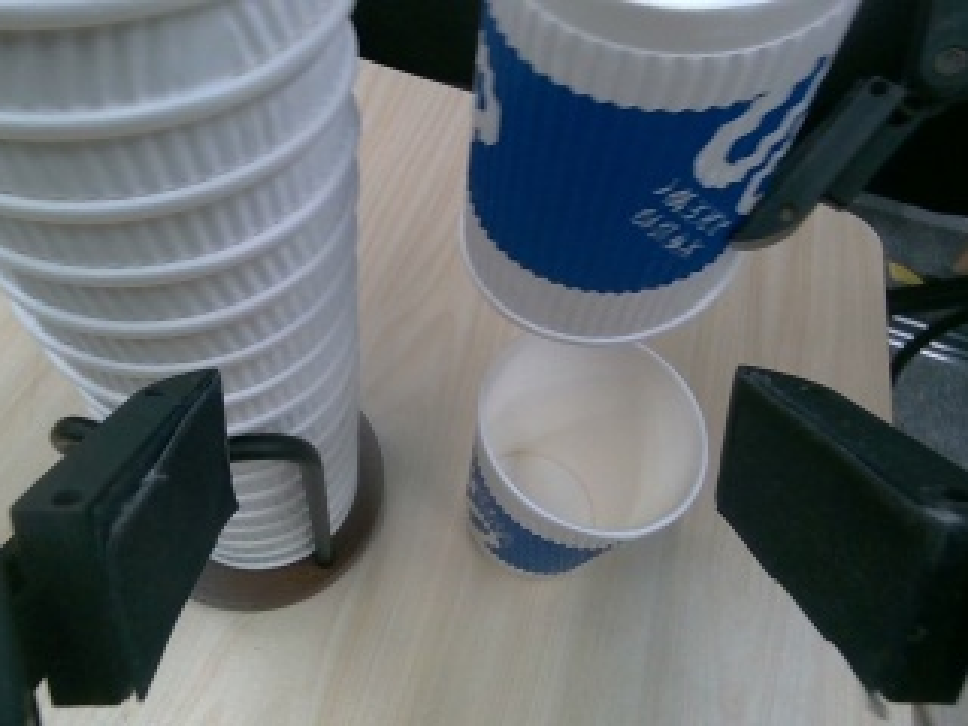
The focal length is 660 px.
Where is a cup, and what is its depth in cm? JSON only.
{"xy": [591, 446], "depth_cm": 28.8}
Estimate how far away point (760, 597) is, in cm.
28.5
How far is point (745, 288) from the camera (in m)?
0.386
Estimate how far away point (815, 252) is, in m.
0.409
